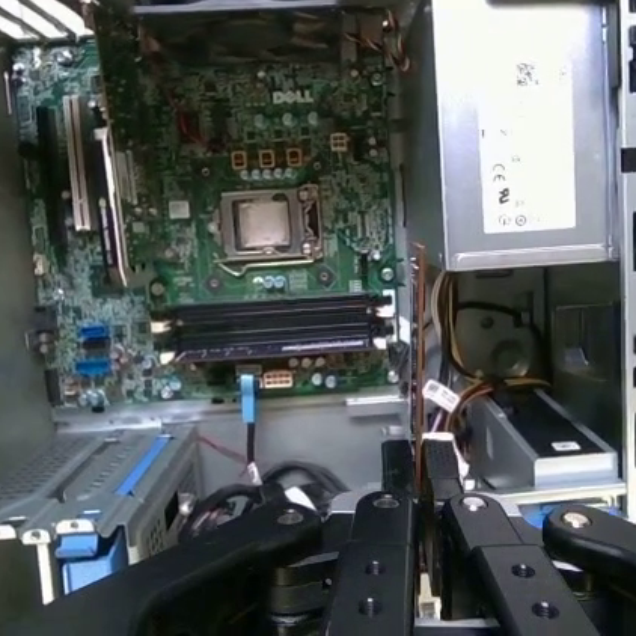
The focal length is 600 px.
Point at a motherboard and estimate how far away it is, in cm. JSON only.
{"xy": [211, 199], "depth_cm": 40.3}
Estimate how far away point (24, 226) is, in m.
0.392
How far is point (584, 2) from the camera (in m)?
0.262
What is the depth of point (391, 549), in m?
0.100
